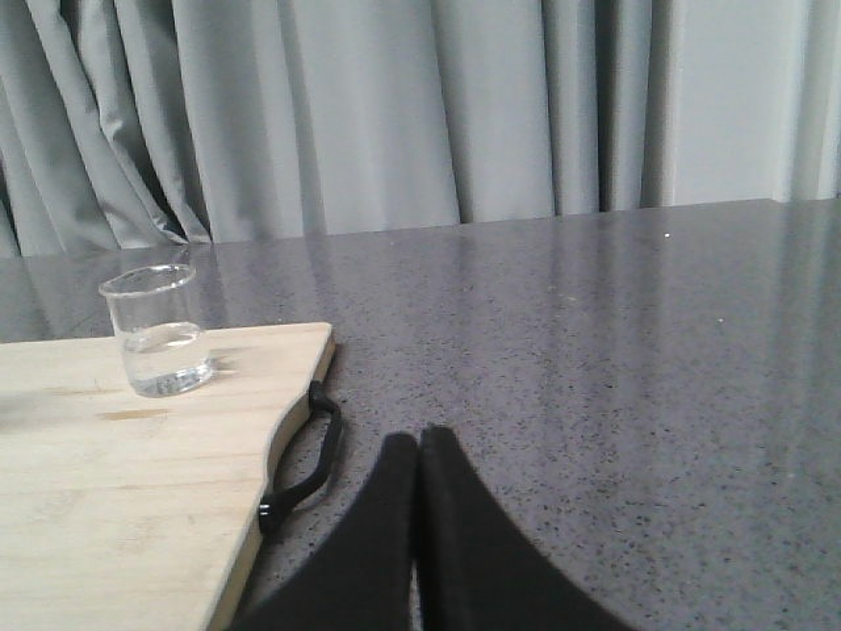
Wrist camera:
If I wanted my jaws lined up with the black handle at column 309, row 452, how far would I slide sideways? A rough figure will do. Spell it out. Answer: Left: six centimetres
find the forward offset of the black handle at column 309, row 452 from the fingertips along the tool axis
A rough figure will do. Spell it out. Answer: Seventeen centimetres
